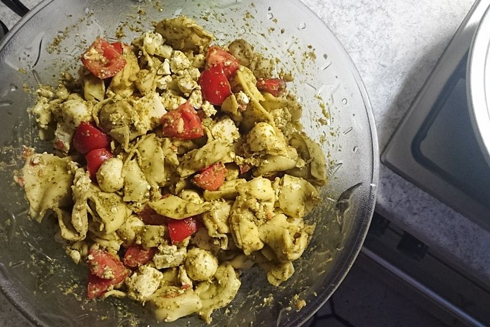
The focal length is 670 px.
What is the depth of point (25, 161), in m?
0.442
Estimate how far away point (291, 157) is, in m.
0.446
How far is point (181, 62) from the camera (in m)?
0.446
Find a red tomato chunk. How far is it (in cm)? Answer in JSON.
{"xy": [103, 273], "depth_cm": 41.4}
